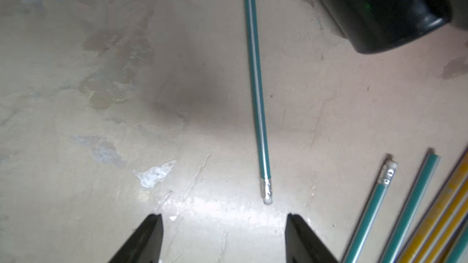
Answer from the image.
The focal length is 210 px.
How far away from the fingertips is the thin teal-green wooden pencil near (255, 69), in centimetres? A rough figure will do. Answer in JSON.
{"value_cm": 10}
